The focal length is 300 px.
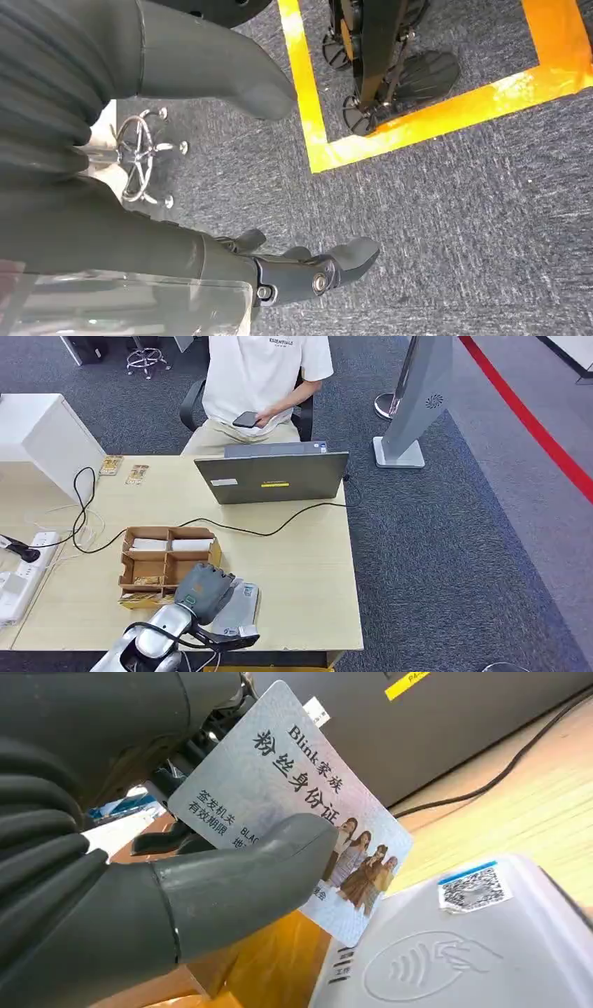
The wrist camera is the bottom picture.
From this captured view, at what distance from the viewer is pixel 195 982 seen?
0.112 meters

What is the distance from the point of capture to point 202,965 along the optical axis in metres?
0.116

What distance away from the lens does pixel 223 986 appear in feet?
0.392
